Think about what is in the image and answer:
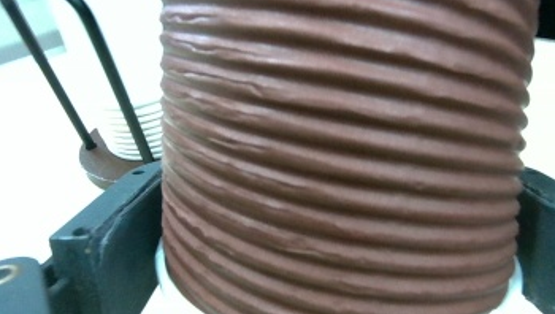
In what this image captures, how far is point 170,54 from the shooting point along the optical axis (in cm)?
6.2

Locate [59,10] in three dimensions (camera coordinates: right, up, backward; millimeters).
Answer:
(-115, 78, -186)

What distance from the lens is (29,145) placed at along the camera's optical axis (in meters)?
0.29

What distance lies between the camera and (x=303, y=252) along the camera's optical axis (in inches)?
2.02

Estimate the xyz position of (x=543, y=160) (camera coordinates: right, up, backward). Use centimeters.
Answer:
(17.3, -0.3, -21.2)

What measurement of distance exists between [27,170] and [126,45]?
14.2cm

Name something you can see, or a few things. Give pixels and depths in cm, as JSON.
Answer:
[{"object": "ribbed cup", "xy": [344, 118], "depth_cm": 4.8}]

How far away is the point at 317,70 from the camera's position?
0.154ft

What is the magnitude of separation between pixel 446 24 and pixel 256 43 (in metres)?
0.03

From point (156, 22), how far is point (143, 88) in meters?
0.04

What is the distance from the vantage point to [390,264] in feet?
0.17

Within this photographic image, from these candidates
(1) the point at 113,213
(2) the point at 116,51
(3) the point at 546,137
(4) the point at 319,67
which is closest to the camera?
(4) the point at 319,67

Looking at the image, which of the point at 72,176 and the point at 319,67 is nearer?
the point at 319,67

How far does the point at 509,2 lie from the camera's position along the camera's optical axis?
0.164ft

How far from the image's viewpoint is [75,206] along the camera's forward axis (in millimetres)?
228

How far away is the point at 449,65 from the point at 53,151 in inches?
12.14

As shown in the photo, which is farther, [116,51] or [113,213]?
[116,51]

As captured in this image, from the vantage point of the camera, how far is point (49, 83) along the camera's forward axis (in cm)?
22.2
